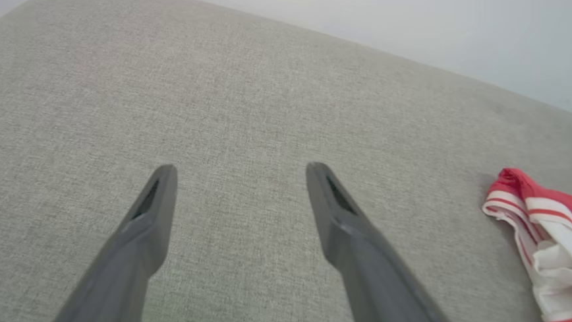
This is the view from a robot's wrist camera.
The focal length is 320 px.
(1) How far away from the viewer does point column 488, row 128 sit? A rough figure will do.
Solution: ~34 centimeters.
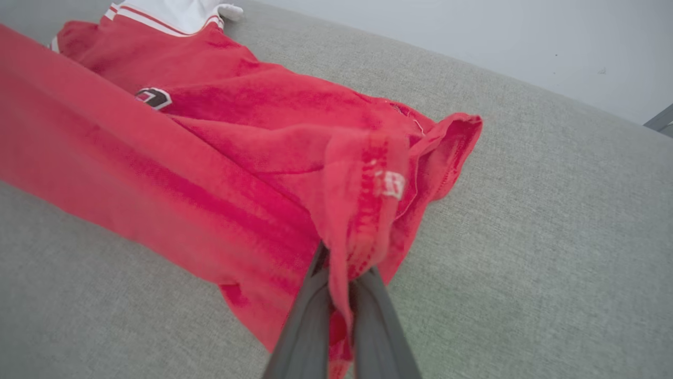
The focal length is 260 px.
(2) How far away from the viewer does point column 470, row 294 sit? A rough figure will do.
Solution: ~16 centimeters.
